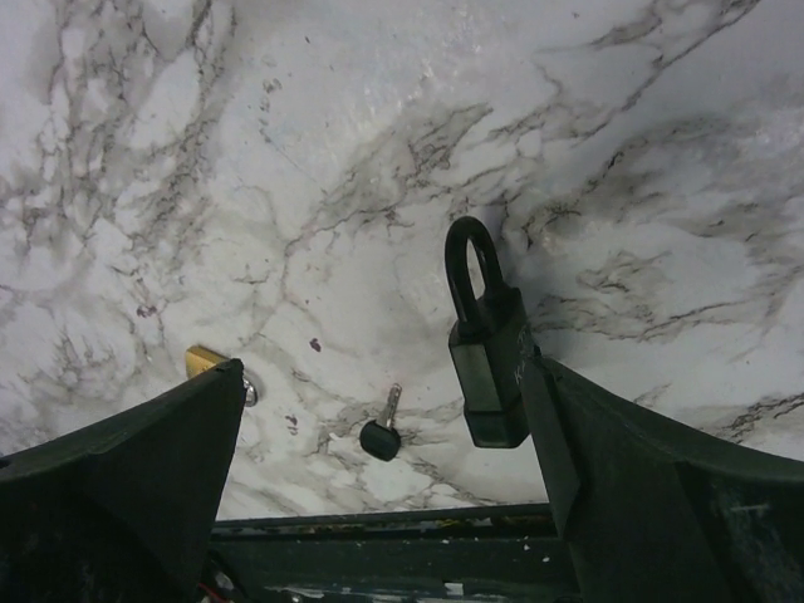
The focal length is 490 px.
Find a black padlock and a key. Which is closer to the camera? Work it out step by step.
Black padlock: pixel (490, 332), depth ≈ 18.5 cm
Key: pixel (381, 440), depth ≈ 30.8 cm
Depths: 18.5 < 30.8
Answer: black padlock
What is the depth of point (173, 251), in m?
0.308
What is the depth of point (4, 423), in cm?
60.6
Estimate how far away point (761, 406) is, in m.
0.204
